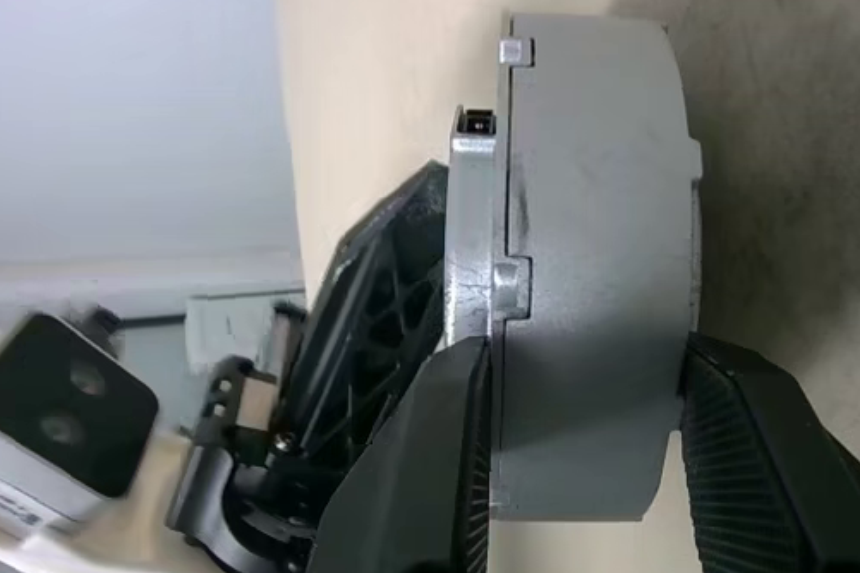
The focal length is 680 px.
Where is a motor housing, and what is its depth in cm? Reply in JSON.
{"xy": [586, 263], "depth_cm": 8.7}
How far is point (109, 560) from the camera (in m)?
0.150
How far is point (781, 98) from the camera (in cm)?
11.2
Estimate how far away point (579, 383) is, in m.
0.090
